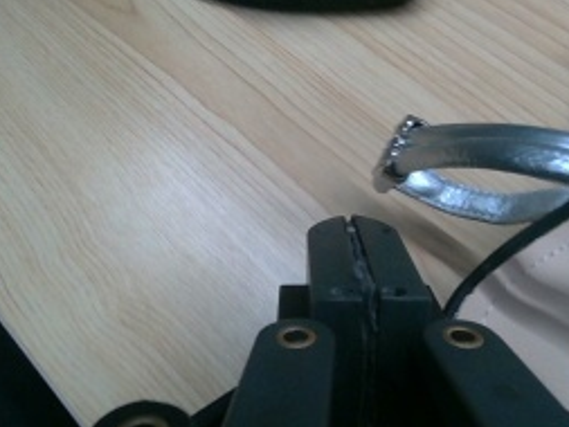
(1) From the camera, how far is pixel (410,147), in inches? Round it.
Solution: 4in.
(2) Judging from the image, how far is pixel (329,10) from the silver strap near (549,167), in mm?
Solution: 148mm.
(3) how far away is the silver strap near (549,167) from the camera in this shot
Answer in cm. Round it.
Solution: 8cm.
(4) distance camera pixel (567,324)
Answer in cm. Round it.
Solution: 14cm.
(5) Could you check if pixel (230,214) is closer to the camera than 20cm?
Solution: Yes.
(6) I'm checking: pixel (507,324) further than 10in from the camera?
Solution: No.
